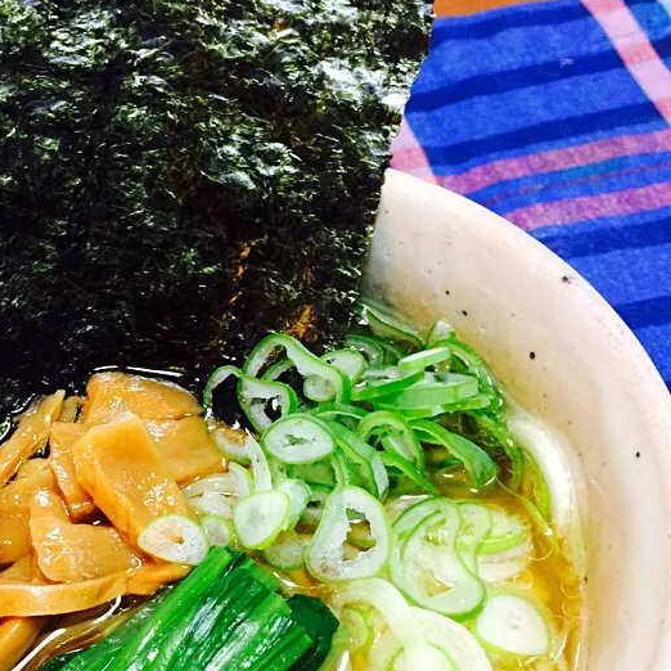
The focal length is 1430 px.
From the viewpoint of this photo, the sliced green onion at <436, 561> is 27 cm away.
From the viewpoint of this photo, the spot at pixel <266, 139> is 28 cm away.
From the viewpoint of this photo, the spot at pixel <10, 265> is 28 cm away.
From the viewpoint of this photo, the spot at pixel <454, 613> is 26 cm away.
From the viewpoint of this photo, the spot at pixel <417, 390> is 29 cm away.
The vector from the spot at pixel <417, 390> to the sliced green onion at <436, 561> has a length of 4 cm.
